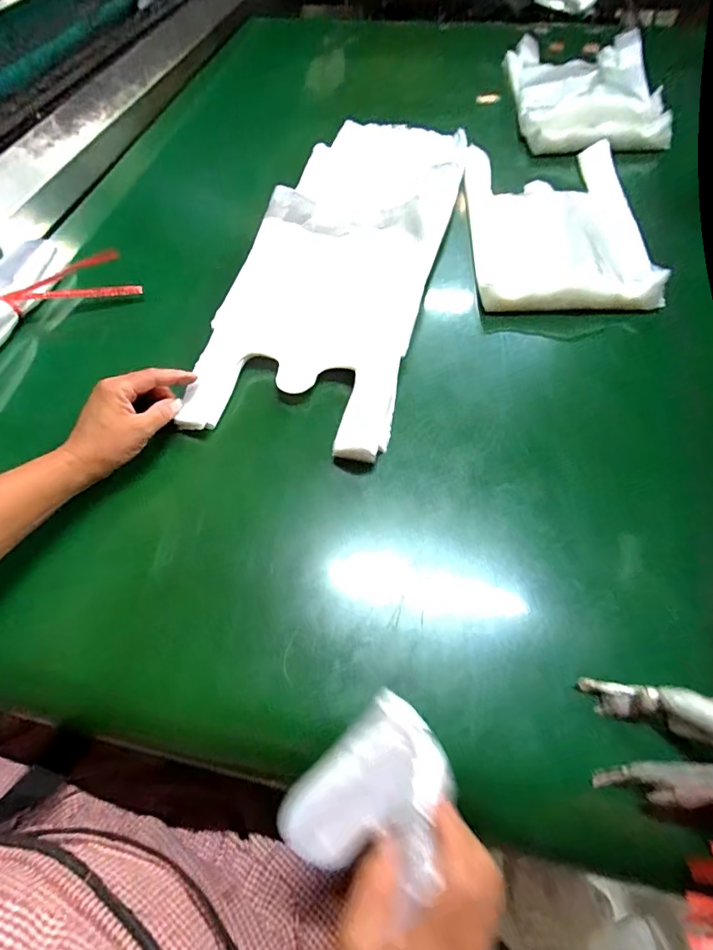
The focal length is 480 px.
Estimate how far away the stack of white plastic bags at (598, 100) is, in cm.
76.8
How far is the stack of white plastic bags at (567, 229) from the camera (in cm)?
60.7
